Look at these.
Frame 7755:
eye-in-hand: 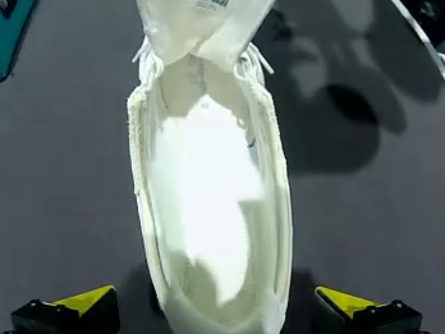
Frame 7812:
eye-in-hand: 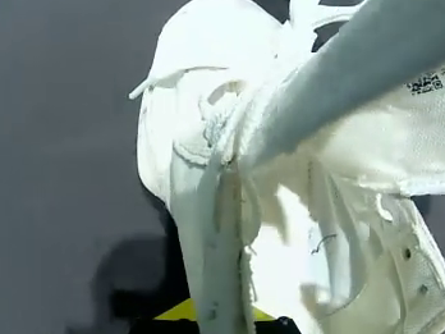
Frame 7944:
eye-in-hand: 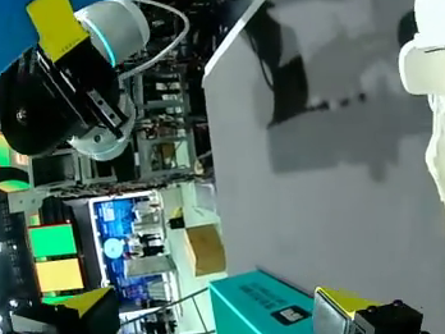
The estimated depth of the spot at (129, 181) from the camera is 222.2 centimetres.
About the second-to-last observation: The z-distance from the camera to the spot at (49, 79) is 18.6 centimetres.
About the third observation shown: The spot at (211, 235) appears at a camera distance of 313.2 centimetres.
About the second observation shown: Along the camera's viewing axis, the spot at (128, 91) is 18.7 centimetres out.
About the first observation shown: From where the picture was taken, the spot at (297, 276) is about 20.3 centimetres away.
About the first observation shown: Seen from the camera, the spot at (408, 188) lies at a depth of 23.2 centimetres.
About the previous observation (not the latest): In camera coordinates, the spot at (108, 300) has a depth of 14.6 centimetres.
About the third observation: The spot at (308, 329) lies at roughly 33.7 centimetres from the camera.
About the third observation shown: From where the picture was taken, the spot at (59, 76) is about 17.4 centimetres away.
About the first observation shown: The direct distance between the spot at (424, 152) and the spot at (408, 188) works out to 5.8 centimetres.
